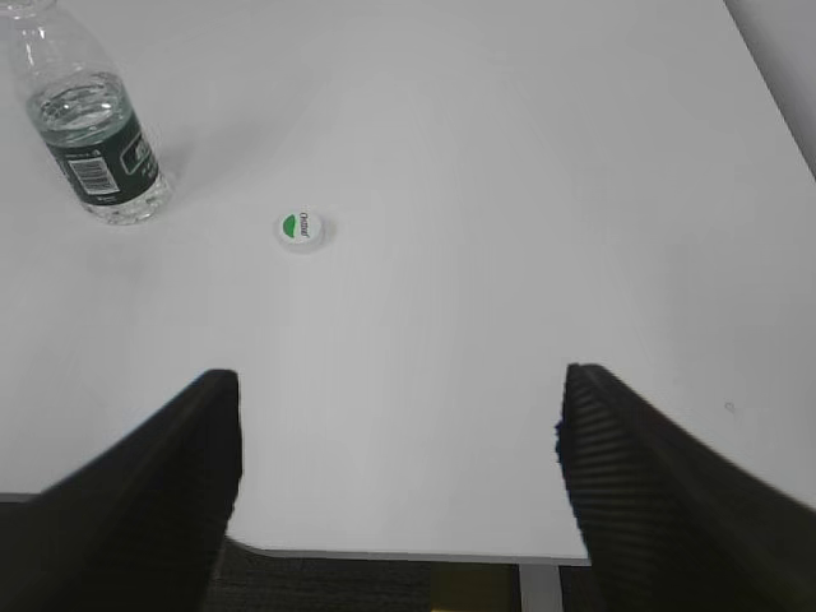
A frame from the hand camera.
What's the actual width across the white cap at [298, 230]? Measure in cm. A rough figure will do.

Measured across, the white cap at [298, 230] comes to 3 centimeters.

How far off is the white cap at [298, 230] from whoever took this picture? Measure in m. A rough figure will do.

The distance between the lens and the white cap at [298, 230] is 0.43 meters.

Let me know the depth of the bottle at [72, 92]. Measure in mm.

The z-distance from the camera to the bottle at [72, 92] is 361 millimeters.

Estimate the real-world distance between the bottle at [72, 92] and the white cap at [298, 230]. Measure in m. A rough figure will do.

Going straight from the bottle at [72, 92] to the white cap at [298, 230] covers 0.15 meters.

